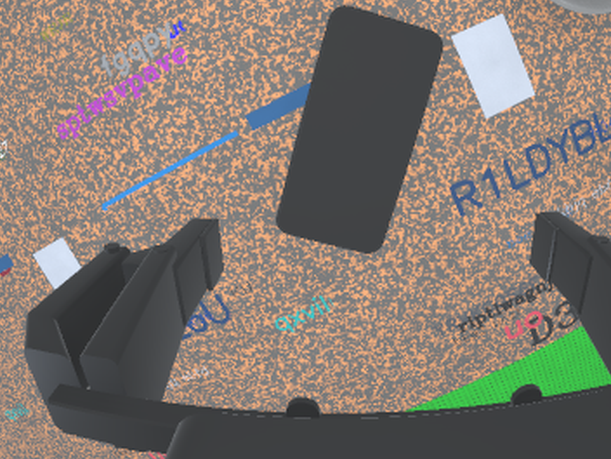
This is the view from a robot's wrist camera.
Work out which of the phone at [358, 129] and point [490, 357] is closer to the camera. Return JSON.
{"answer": "phone at [358, 129]"}
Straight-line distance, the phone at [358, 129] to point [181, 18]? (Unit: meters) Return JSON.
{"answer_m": 0.137}
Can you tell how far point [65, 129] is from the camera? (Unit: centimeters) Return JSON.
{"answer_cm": 29.7}
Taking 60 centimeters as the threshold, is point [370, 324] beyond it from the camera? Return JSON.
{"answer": false}
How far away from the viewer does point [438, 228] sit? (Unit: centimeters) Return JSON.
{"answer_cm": 30.9}
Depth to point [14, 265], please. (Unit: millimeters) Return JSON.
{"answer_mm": 343}
